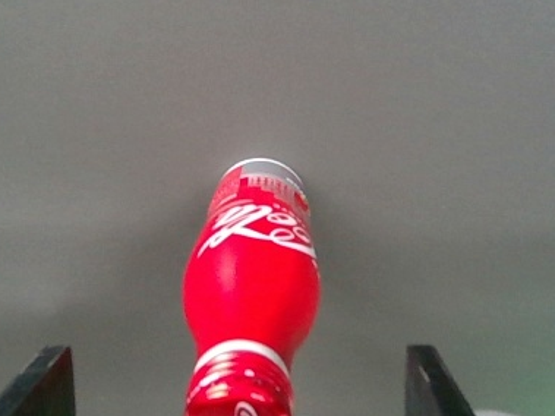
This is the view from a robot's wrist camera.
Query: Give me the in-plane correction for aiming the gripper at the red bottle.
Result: The offset is 0.3 centimeters to the right and 0.9 centimeters up.
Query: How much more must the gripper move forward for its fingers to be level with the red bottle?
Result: Approx. 3.9 centimeters.
